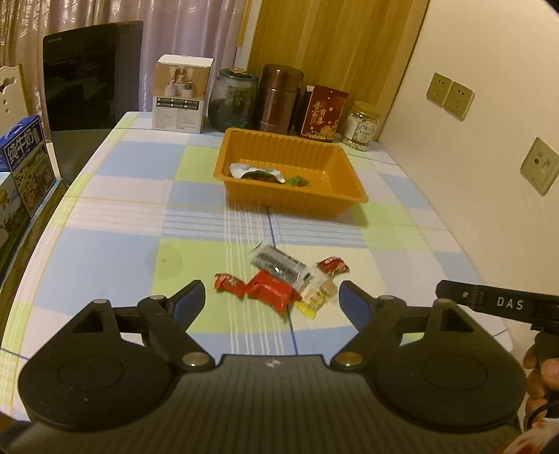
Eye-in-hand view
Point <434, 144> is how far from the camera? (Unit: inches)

Its depth is about 24.1 inches.

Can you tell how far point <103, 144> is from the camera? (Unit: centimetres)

The camera is 50.9 centimetres from point <103, 144>.

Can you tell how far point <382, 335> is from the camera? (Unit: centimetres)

Point <382, 335> sits about 6.9 centimetres away.

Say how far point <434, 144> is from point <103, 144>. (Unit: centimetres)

About 86.8 centimetres.

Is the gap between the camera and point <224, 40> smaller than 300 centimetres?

yep

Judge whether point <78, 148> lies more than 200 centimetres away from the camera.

nope

